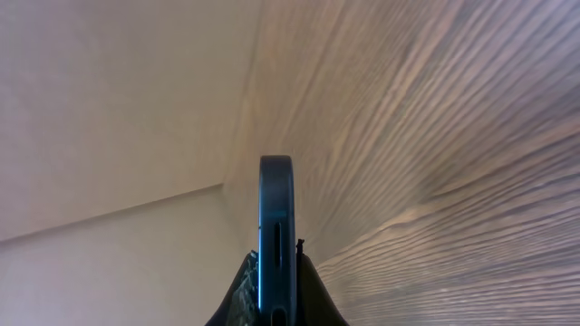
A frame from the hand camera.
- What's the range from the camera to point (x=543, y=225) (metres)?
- ~0.205 m
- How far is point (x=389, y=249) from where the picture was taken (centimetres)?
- ~35.1 cm
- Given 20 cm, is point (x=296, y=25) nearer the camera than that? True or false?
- false
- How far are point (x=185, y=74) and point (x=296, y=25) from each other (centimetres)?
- ~23.1 cm
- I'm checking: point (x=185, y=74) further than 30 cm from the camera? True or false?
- true
